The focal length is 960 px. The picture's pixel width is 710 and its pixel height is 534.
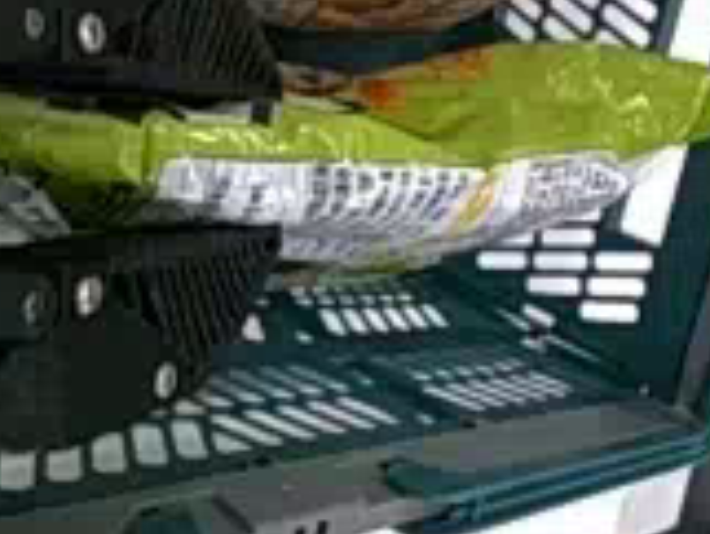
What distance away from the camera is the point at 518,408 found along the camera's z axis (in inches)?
11.21

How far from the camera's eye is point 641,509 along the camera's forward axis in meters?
2.131

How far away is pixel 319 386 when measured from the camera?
281 millimetres

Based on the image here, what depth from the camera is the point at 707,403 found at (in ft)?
0.941

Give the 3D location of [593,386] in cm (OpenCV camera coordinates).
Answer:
(7.8, 4.0, 31.2)

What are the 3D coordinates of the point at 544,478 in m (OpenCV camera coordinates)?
(0.049, 0.054, 0.248)

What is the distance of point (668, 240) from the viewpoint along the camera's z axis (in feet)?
0.996

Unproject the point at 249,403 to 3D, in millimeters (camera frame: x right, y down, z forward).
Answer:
(-25, 34, 264)

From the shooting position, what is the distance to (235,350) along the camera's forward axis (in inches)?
11.57

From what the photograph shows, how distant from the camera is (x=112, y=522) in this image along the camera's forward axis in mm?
199

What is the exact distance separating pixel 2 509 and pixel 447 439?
0.339 ft

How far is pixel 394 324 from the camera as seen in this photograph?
346 mm

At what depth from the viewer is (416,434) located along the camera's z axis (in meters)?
0.258
